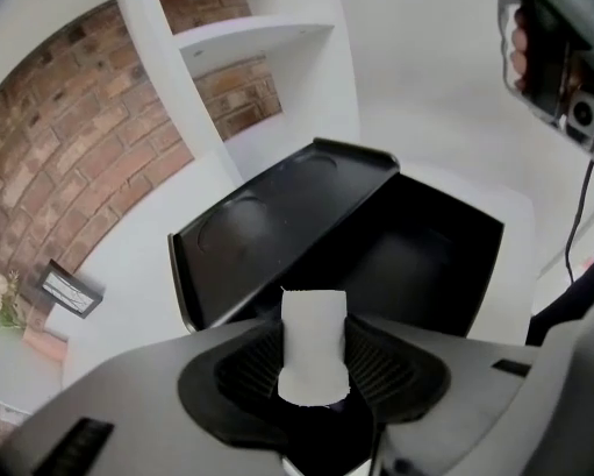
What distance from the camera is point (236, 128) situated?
0.460 meters

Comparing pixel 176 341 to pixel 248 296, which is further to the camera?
pixel 248 296

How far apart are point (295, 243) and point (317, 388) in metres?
0.101

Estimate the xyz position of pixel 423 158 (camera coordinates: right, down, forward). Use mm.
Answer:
(290, -181, 320)

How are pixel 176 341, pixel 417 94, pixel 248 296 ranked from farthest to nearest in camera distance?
1. pixel 417 94
2. pixel 248 296
3. pixel 176 341

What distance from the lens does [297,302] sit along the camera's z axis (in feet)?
0.331

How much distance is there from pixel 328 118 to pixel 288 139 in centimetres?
15.3

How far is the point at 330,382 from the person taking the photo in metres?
0.083

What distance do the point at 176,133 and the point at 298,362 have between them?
536mm

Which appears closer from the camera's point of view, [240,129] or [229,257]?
[229,257]

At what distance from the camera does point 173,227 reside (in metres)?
0.354

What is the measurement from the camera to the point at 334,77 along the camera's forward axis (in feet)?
0.880

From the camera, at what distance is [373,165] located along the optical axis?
0.176 metres

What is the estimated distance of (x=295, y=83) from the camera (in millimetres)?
333

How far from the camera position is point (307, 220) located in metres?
0.154

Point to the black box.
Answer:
(434, 250)

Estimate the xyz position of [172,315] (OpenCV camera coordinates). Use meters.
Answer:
(-0.199, 0.125, 0.241)
